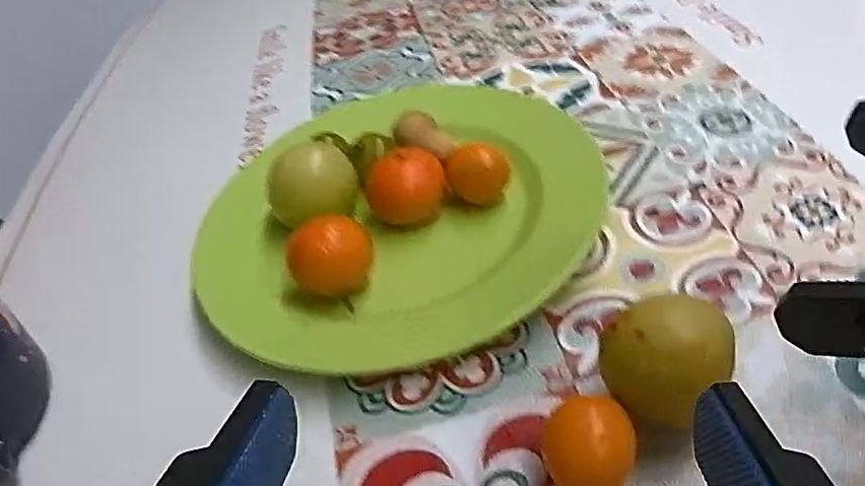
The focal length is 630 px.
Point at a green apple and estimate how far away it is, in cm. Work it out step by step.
Position in the image: (312, 183)
Opposite edges: (267, 191), (356, 171)
Span in pixels = √((356 - 267)² + (191 - 171)²) = 91 px
Actual span ≈ 4.7 cm
Distance = focal length · actual span / span in pixels = 630 · 4.7 / 91 = 32.5 cm
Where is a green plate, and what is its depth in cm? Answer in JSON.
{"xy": [480, 287], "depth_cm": 26.6}
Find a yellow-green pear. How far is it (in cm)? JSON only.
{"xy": [665, 358], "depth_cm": 19.5}
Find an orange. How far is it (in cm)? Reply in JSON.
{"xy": [588, 444], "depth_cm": 18.9}
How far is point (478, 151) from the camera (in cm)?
30.8
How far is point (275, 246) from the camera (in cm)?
31.4
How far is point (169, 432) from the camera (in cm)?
24.2
